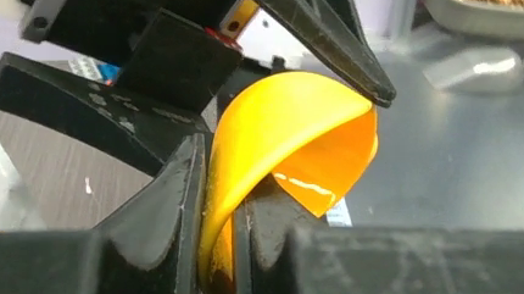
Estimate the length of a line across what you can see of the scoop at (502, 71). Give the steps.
Real size ≈ 6.7 cm
Edges: (502, 48), (502, 93)
Size in the image = 93 − 48 = 45 px
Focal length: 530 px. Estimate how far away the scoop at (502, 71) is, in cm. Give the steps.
Depth = focal length × real size ÷ size in the image = 530 × 6.7 ÷ 45 = 78.9 cm
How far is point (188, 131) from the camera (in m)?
0.23
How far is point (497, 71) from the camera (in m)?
0.74
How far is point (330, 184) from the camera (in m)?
0.17
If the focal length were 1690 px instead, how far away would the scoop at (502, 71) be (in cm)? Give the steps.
Depth = focal length × real size ÷ size in the image = 1690 × 6.7 ÷ 45 = 251.6 cm
